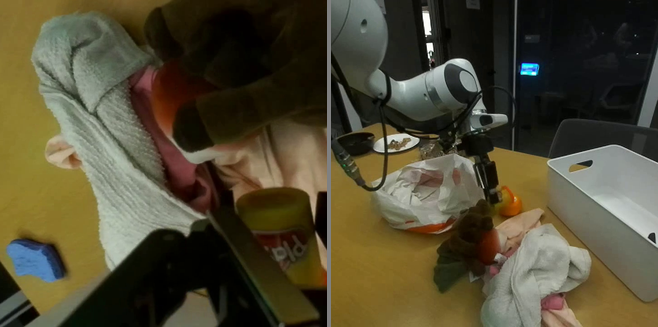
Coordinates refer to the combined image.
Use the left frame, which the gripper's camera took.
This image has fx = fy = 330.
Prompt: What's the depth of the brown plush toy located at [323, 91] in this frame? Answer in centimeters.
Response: Approximately 16.0 centimeters.

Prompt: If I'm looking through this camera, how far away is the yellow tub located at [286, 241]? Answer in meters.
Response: Approximately 0.133 meters.

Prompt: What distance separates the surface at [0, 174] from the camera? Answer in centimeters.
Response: Approximately 60.5 centimeters.

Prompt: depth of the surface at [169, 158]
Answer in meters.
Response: Approximately 0.273 meters.

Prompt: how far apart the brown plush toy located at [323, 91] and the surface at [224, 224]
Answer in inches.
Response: Approximately 3.6 inches.

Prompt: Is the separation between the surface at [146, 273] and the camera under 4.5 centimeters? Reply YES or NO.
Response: NO.

